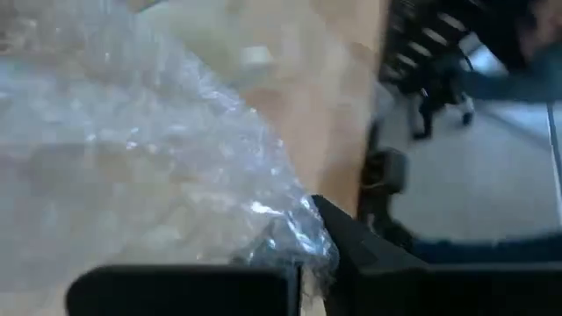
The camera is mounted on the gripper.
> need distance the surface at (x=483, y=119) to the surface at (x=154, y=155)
1.91 metres
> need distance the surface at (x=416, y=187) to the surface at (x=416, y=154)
0.18 metres
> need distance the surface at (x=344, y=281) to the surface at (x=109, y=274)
0.05 metres
